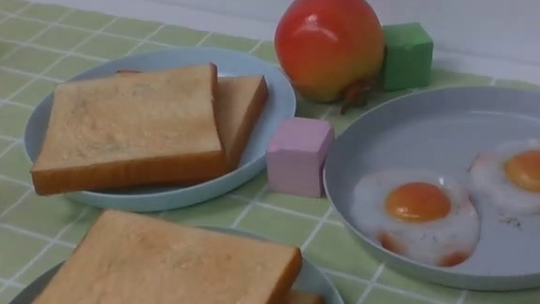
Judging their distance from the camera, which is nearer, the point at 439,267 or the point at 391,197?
the point at 439,267

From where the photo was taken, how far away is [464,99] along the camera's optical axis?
1.888 ft

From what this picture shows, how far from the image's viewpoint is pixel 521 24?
2.043 feet

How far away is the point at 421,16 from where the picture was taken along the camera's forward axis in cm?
65.9

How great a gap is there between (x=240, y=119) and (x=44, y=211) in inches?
5.53

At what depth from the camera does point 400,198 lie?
19.70 inches

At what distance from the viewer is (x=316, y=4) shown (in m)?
0.575

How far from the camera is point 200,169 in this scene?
517 millimetres

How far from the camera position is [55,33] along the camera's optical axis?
75.1 cm

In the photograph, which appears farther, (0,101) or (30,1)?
(30,1)

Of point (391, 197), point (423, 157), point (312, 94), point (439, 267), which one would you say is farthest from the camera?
point (312, 94)

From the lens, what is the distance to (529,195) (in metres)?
0.496

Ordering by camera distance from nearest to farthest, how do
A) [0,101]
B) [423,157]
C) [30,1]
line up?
[423,157]
[0,101]
[30,1]

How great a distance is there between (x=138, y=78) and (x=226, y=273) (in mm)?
232

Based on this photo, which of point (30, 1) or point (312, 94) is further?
point (30, 1)

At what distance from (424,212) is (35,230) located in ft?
0.780

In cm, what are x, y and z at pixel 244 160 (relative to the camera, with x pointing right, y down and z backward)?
(-1.7, 0.6, -56.0)

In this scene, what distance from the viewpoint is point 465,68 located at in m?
0.639

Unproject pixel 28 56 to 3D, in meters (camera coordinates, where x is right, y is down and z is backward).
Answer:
(-0.201, -0.079, -0.718)

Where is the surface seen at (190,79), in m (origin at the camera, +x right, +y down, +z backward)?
(-0.055, -0.050, -0.588)

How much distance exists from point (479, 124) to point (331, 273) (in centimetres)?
16.7

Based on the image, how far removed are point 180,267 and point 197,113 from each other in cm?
15.5

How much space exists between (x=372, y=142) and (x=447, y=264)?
12.1 cm
